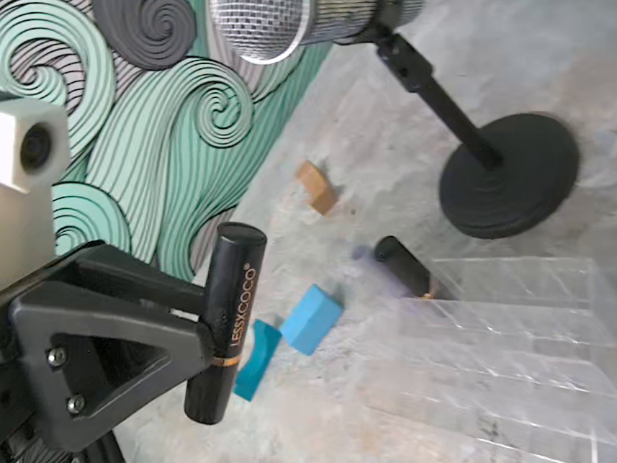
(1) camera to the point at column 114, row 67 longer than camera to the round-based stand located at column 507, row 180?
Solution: Yes.
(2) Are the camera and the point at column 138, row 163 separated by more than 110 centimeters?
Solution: No.
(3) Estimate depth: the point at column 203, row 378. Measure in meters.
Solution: About 0.198 meters.
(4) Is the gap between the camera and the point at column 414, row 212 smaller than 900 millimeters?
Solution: Yes.
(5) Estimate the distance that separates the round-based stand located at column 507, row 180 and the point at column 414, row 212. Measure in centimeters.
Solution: 8.1 centimeters
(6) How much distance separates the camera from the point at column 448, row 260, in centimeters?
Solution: Roughly 40.8 centimeters from the viewpoint.
